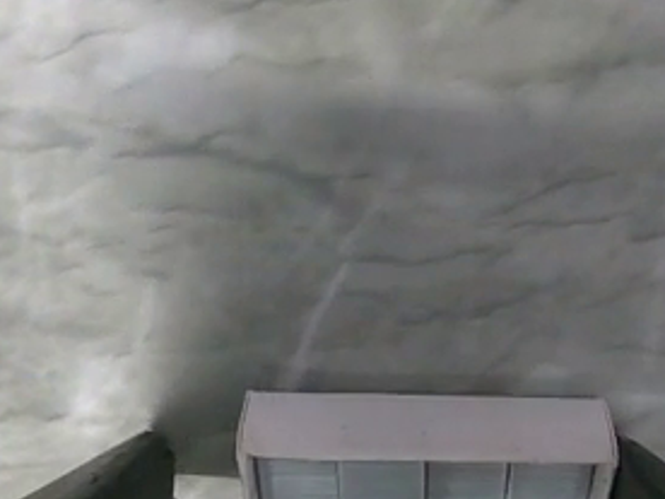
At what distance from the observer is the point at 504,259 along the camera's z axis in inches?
4.93

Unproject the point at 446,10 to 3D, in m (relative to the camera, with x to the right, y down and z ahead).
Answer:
(0.013, -0.026, 0.107)

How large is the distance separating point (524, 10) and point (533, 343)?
0.159 feet

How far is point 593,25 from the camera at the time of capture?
0.106 m

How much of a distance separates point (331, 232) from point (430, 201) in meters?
0.014

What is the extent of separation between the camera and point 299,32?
0.111m

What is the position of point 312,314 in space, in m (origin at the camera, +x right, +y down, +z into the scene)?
(-0.003, 0.009, 0.134)

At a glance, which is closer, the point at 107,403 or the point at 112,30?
the point at 112,30

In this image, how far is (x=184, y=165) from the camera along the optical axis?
122mm

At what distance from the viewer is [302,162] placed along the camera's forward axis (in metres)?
0.120

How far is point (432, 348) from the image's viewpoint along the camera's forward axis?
0.442 ft

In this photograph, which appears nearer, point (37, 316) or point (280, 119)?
point (280, 119)

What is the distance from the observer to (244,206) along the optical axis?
124 millimetres

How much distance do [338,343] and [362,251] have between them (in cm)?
1.6

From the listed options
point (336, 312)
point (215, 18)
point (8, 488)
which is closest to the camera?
point (215, 18)

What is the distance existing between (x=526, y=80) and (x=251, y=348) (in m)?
0.055

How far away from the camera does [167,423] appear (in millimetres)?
148

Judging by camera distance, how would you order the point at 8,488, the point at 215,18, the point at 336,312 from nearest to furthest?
the point at 215,18, the point at 336,312, the point at 8,488

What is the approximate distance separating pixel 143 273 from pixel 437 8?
0.054 meters

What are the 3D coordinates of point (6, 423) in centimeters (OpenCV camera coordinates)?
(-5.1, 2.7, 15.1)

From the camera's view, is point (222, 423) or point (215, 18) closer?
point (215, 18)

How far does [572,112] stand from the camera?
0.113 m

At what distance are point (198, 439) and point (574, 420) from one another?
58 millimetres
